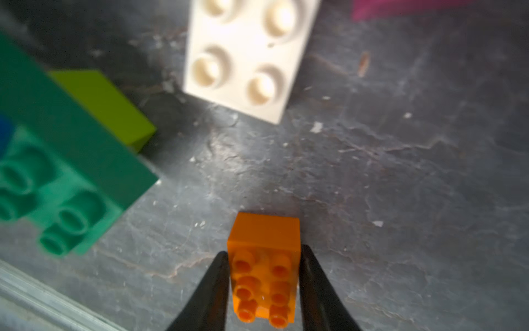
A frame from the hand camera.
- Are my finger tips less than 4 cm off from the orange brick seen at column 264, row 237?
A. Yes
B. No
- A.
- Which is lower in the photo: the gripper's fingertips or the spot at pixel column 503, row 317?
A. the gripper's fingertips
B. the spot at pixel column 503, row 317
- B.
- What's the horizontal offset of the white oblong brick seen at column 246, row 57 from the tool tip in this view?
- left 0.5 cm
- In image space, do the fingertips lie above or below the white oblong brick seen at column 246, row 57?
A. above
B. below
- B.
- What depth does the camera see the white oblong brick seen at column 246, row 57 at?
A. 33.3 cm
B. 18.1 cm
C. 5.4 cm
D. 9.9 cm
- C.
